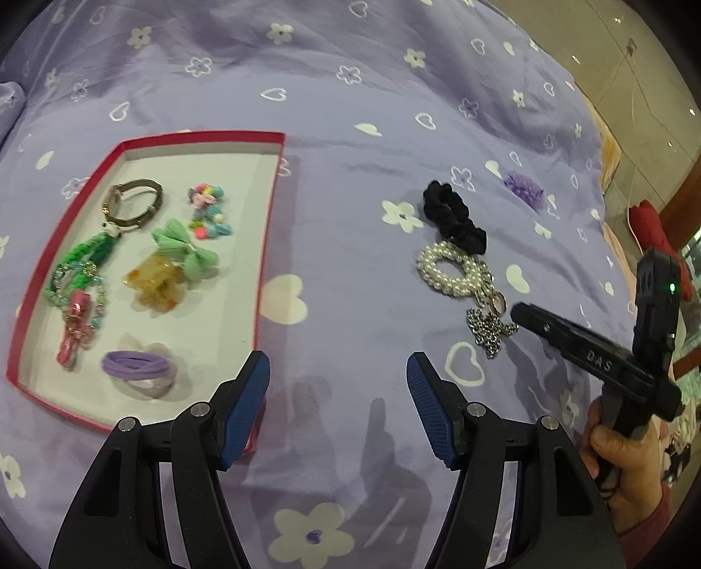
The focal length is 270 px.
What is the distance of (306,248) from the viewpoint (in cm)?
20.9

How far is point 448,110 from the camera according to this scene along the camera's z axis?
0.399 meters

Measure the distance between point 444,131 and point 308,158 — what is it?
0.267 meters

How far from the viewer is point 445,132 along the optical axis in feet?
1.237

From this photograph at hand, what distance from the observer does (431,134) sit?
35.8 cm

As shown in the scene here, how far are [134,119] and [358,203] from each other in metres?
0.338

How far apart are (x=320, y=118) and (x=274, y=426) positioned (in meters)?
0.339

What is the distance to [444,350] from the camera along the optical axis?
18.6 centimetres

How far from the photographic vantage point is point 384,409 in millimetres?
153

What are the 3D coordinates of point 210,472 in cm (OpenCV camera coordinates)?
(-3.2, 4.6, 5.0)

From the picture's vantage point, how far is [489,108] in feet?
1.291

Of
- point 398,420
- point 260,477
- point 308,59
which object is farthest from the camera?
point 308,59

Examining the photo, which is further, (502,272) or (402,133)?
(402,133)

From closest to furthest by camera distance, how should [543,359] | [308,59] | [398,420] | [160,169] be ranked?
1. [398,420]
2. [543,359]
3. [160,169]
4. [308,59]

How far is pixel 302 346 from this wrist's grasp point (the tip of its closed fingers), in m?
0.042

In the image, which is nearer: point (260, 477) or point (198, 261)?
point (260, 477)

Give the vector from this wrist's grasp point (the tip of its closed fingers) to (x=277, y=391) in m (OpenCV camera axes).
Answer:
(-0.035, 0.025, 0.017)

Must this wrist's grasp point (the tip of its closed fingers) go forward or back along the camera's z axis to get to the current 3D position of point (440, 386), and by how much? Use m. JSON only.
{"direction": "back", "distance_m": 0.046}

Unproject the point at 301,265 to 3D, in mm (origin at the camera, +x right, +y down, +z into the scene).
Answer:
(-28, -17, 199)

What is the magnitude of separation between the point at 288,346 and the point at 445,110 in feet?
1.611

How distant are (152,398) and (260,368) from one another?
0.306 ft

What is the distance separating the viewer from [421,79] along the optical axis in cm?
37.4

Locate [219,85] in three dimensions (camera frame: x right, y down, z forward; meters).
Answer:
(-0.172, -0.295, 0.283)

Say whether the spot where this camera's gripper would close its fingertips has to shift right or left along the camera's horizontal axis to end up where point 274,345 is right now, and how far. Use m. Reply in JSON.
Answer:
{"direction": "left", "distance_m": 0.039}

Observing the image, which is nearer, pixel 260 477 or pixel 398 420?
pixel 260 477

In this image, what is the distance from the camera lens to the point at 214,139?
0.795 ft

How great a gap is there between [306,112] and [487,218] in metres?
0.268
